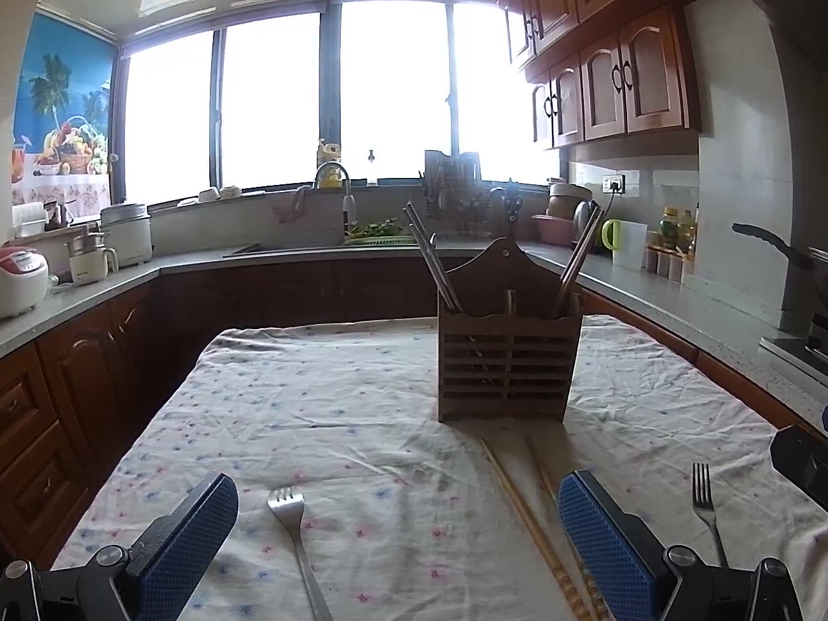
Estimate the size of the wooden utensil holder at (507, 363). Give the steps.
True size ≈ 19.5 cm
Edge pixels: (503, 238), (512, 417)
Apparent size = √((512 − 503)² + (417 − 238)²) = 179 px
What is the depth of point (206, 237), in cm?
182.4
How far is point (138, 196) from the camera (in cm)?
186.0
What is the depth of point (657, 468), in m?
0.311
